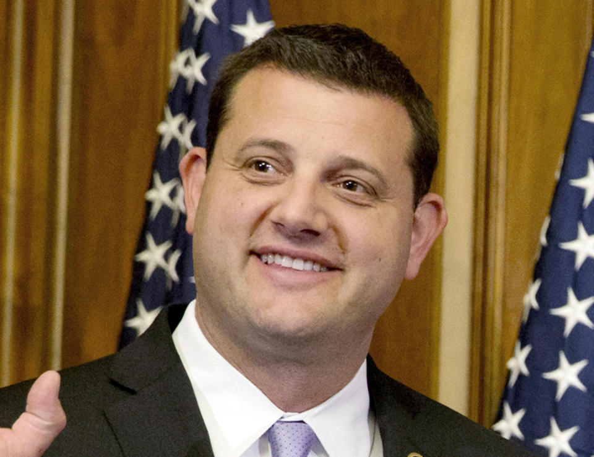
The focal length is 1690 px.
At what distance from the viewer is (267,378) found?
3482 millimetres

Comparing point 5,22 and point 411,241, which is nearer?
point 411,241

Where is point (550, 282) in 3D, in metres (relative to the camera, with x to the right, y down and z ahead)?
(0.71, 0.15, 4.70)

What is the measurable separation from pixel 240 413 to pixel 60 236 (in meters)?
1.81

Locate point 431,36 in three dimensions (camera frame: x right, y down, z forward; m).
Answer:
(0.43, -0.62, 5.44)

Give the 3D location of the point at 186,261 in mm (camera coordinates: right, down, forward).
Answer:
(-310, 91, 4738)

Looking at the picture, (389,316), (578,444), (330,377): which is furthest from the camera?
(389,316)

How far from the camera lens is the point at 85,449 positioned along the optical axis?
121 inches

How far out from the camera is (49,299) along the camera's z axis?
16.3 feet

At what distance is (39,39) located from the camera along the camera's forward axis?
197 inches

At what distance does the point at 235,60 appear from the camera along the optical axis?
12.7ft

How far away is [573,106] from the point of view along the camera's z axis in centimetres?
520

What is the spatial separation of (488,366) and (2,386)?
58.4 inches

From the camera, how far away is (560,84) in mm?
5234

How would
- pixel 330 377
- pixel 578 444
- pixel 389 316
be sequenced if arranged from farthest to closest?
1. pixel 389 316
2. pixel 578 444
3. pixel 330 377

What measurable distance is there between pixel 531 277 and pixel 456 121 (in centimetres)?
62

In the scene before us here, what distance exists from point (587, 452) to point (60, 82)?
6.23ft

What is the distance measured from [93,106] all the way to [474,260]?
129 cm

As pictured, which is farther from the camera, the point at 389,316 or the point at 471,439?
the point at 389,316

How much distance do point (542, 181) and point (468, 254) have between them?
1.19 feet

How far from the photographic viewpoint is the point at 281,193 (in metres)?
3.36

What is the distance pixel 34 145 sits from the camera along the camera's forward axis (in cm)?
492

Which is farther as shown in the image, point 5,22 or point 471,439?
point 5,22
